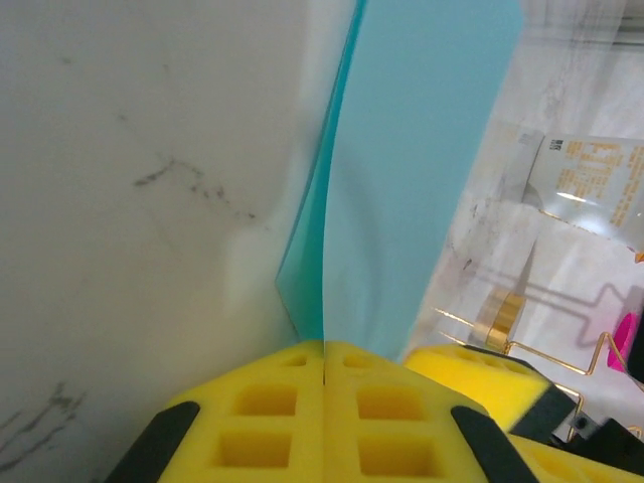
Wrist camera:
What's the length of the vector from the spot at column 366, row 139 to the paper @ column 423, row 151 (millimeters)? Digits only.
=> 37
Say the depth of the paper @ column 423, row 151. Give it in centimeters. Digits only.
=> 12.3
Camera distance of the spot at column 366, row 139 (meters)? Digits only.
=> 0.093
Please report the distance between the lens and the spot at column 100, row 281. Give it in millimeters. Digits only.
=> 51
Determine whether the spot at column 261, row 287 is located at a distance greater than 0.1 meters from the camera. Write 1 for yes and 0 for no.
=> 0
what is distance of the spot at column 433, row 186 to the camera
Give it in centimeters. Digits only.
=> 14.2
